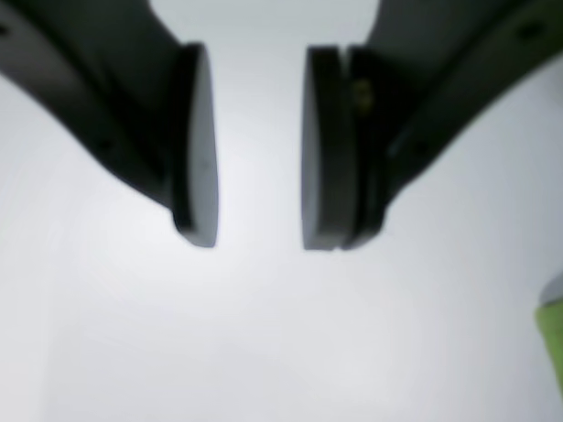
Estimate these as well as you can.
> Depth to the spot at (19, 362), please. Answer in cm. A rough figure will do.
32 cm.
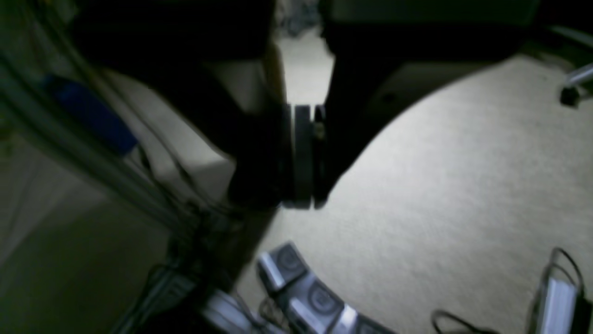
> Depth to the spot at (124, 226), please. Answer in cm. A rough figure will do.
83 cm.
